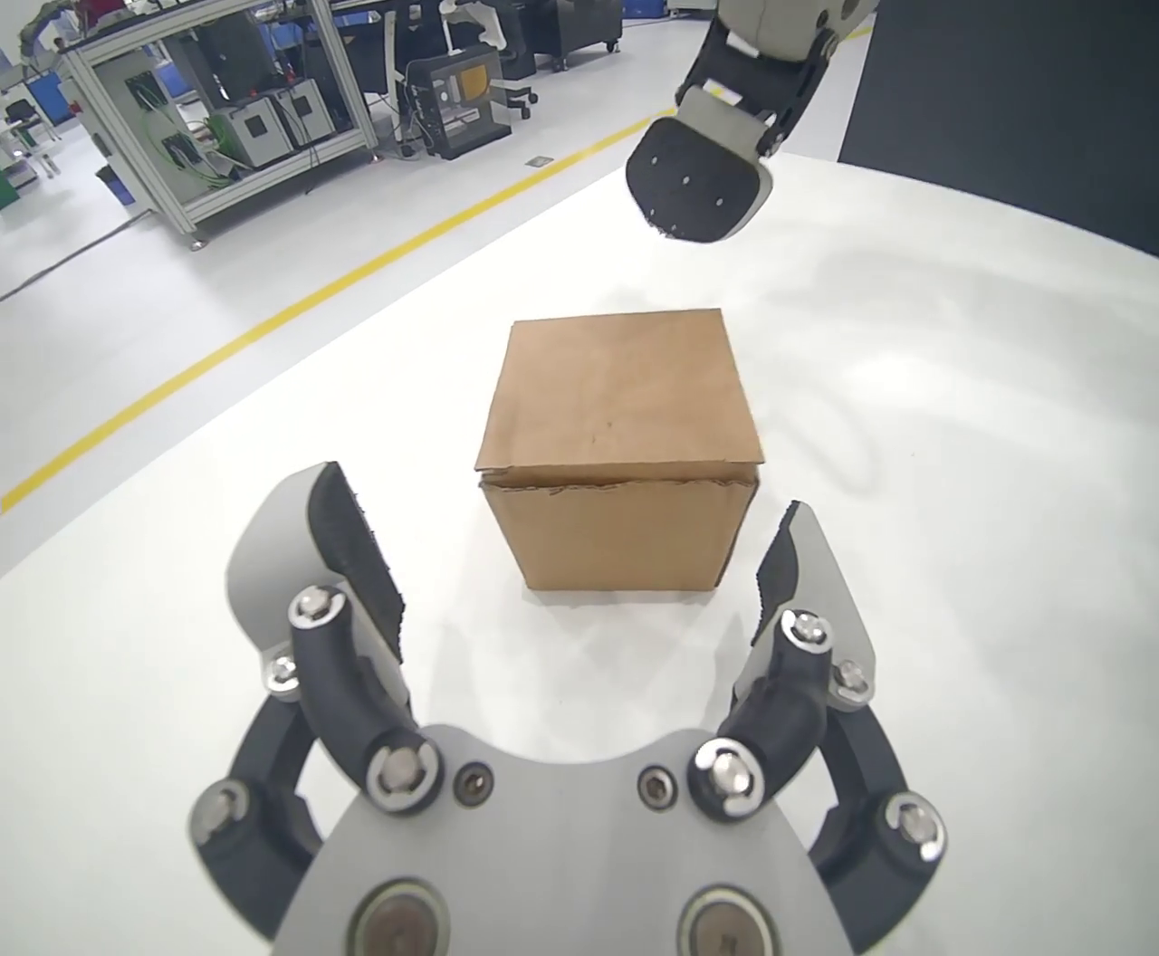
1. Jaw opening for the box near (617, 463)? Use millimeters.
Around 80 millimeters across.
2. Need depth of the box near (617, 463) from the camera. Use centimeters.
12.1 centimeters or so.
